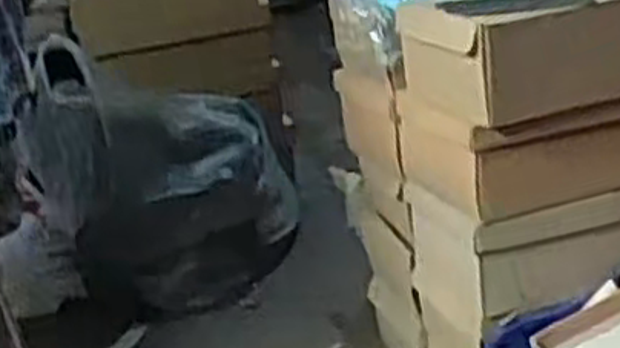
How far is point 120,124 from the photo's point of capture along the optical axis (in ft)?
5.387

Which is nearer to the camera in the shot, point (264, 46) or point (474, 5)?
point (474, 5)

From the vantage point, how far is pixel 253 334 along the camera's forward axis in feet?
5.104

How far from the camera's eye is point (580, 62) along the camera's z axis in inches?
41.55

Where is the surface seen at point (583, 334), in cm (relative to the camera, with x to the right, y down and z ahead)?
(27.4, 16.1, 110.1)

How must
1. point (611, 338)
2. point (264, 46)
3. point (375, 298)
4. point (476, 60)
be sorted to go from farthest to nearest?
1. point (264, 46)
2. point (375, 298)
3. point (611, 338)
4. point (476, 60)

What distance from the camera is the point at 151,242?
1.578m

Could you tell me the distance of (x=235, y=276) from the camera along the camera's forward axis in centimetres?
164.3

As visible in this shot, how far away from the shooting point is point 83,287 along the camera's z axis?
5.427 ft

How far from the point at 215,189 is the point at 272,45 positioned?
1.570ft

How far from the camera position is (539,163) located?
1080mm

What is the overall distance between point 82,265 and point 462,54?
838mm

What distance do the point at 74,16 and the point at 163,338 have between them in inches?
23.53

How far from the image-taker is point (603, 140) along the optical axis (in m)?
1.098

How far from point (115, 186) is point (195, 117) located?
7.53 inches

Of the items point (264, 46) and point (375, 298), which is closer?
point (375, 298)

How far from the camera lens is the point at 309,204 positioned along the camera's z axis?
71.10 inches

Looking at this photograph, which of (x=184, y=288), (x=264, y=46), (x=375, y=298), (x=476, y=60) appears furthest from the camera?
(x=264, y=46)

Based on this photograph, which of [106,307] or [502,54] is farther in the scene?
[106,307]

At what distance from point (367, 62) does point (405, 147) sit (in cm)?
10.9

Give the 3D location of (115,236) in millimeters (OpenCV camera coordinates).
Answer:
(-281, 91, 1554)

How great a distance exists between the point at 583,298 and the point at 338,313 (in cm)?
51.2

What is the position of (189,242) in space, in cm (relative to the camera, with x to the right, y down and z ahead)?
(-18.0, 10.3, 160.6)
